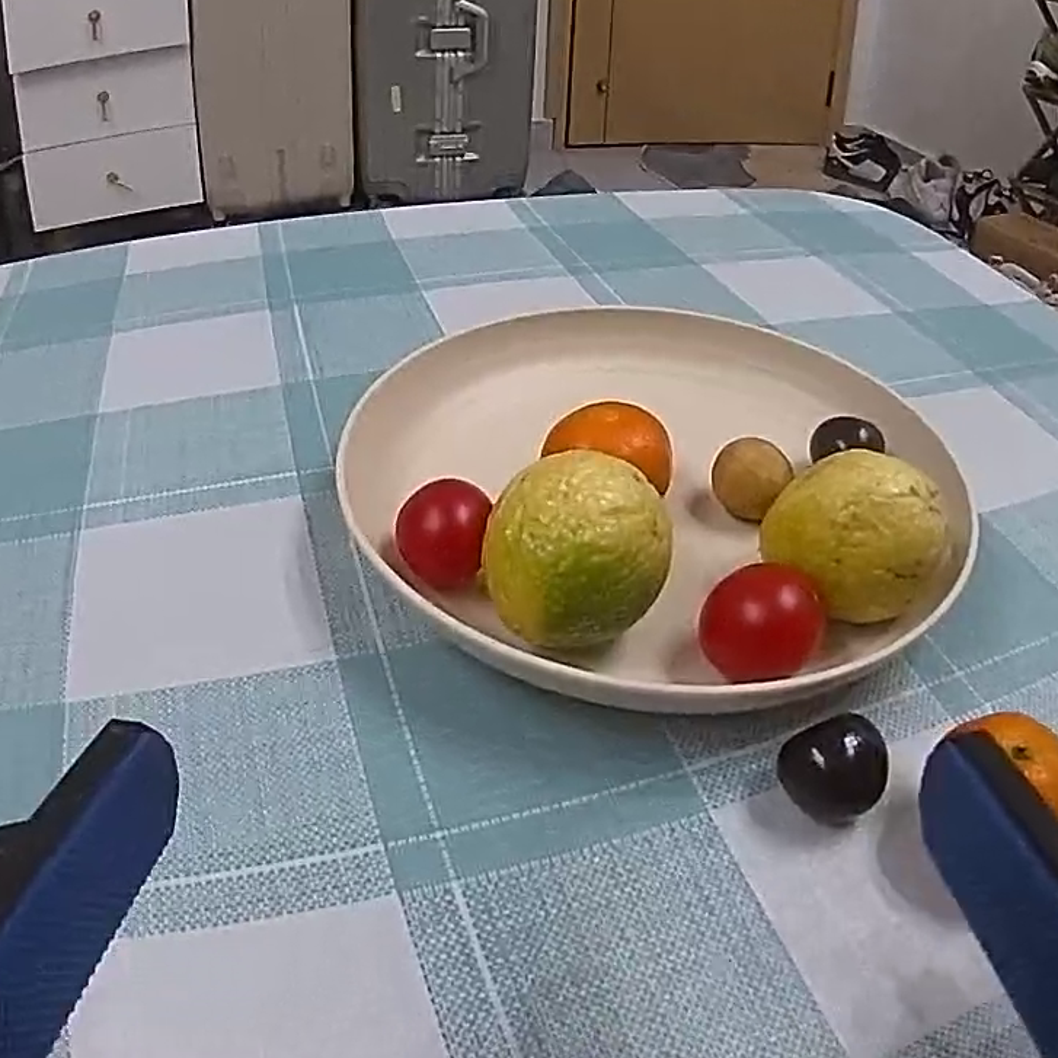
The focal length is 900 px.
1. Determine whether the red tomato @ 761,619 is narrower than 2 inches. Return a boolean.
true
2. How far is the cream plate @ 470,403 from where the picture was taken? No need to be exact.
37 centimeters
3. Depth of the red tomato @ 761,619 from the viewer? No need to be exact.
25 centimeters
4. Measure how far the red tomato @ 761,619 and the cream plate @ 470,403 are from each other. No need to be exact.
17 centimeters
